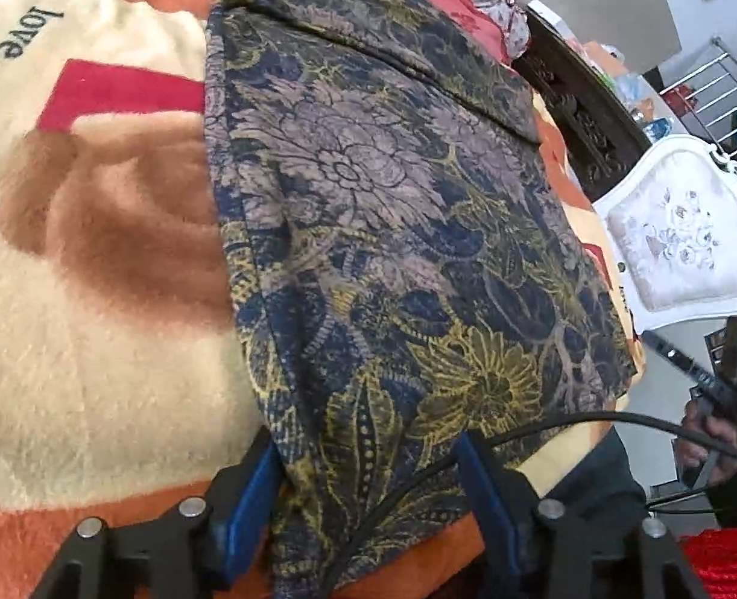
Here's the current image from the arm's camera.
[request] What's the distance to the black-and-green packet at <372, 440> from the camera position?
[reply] I don't see any black-and-green packet in this image.
[request] Find the depth of pixel <441, 455>.
[reply] 14.6 centimetres
[request] How far does the camera sit from pixel <385, 397>?
[reply] 13.7 centimetres
[request] Which is nearest the camera out of pixel <403, 528> and the fleece blanket at <54, 288>?
[reply] the fleece blanket at <54, 288>
